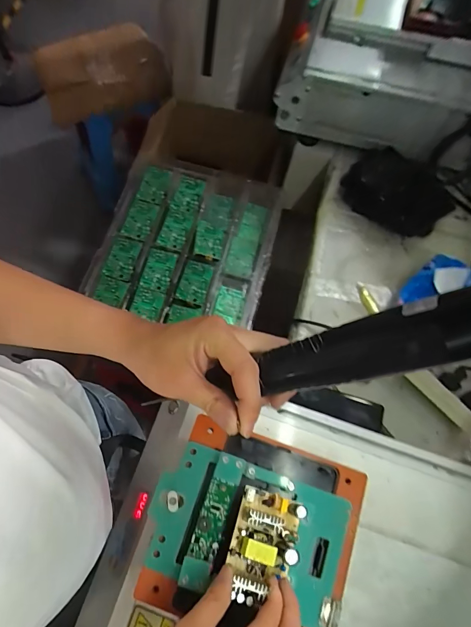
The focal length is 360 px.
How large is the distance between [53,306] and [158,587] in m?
0.296

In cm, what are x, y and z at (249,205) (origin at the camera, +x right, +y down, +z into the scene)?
(2.1, -24.9, 92.3)

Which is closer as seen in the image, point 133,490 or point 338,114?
point 133,490

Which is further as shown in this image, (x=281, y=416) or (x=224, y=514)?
(x=281, y=416)

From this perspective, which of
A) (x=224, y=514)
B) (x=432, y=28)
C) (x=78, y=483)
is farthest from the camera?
(x=432, y=28)

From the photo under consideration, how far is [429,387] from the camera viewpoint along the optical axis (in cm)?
64.2

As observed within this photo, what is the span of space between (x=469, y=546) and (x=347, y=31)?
0.873 m

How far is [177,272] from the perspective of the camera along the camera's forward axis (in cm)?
79.1

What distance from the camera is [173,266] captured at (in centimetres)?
79.0

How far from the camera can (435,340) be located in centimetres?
20.2

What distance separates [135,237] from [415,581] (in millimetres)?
754

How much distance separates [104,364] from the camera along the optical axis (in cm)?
97.9

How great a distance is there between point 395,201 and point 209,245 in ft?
1.196

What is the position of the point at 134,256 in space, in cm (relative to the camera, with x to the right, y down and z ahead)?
(-22.6, -11.8, 77.9)

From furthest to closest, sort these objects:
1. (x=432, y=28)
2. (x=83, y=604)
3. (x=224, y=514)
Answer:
(x=432, y=28), (x=83, y=604), (x=224, y=514)

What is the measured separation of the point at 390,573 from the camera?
39.9 cm

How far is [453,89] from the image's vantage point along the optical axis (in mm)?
787

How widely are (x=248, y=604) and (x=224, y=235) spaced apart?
2.375 ft

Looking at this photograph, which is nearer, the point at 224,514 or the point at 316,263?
the point at 224,514

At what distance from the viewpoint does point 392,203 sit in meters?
0.776

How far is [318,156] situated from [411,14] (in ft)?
0.828

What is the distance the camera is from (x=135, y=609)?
356 mm

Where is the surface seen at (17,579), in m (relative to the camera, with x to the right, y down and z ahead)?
(-0.158, 0.192, 0.218)
